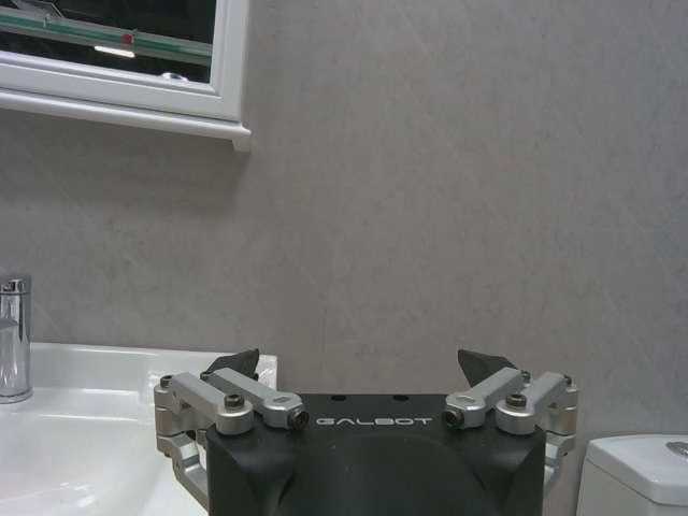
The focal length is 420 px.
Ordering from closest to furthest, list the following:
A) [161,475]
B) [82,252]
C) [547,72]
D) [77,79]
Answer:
1. [161,475]
2. [77,79]
3. [82,252]
4. [547,72]

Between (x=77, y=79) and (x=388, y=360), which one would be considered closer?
(x=77, y=79)

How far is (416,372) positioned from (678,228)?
0.622 metres

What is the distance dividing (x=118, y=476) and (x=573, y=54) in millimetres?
1045

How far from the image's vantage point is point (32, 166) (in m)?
0.658

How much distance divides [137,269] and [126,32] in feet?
1.202

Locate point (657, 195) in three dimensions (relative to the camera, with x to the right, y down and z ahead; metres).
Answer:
(0.648, -0.134, 0.834)

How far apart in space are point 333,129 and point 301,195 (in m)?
0.130

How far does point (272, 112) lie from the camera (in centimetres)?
72.2

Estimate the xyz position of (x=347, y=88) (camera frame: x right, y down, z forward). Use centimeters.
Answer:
(1.7, -30.6, 73.5)

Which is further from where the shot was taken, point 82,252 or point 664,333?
point 664,333

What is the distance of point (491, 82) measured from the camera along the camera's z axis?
2.515 feet

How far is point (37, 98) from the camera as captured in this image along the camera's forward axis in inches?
21.85

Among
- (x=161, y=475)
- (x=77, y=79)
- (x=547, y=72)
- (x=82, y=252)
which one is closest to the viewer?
(x=161, y=475)

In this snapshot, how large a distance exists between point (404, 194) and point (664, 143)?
0.555 meters

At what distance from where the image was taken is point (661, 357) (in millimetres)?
855

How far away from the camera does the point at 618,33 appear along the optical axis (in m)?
0.800

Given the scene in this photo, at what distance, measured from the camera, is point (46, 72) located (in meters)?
0.553

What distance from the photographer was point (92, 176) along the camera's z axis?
0.676m

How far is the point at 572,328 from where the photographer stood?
824mm

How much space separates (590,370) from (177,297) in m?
0.813

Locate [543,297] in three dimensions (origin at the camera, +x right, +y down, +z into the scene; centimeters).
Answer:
(40.2, 7.1, 81.1)

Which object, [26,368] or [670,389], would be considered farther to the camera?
[670,389]
